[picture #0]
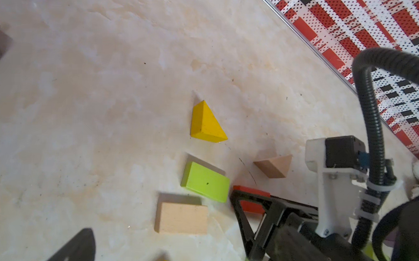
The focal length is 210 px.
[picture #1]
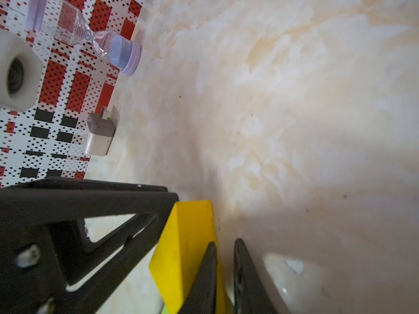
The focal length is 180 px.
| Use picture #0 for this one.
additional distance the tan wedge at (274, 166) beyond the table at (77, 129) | 4 inches. |
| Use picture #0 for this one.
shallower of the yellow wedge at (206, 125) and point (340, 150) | Point (340, 150). |
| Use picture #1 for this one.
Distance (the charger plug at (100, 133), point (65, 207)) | 8 inches. |
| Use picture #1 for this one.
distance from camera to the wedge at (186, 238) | 4 inches. |
